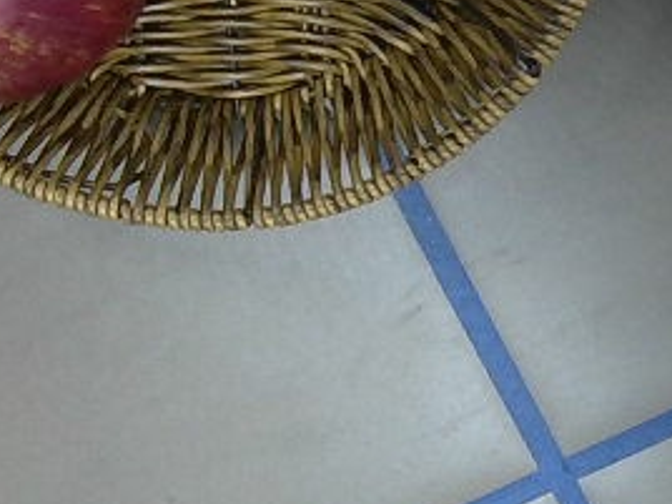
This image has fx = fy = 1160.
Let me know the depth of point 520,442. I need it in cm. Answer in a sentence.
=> Relative to the camera, point 520,442 sits at a depth of 40.8 cm.
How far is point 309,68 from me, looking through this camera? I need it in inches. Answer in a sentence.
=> The distance from the camera to point 309,68 is 14.8 in.
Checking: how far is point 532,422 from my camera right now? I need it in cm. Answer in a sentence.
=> From where the picture was taken, point 532,422 is about 40.5 cm away.
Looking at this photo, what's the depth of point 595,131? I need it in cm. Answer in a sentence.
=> The distance between the lens and point 595,131 is 37.4 cm.
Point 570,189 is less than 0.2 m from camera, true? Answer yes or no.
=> No.
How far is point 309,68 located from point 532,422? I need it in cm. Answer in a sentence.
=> The actual distance between point 309,68 and point 532,422 is close to 14.5 cm.
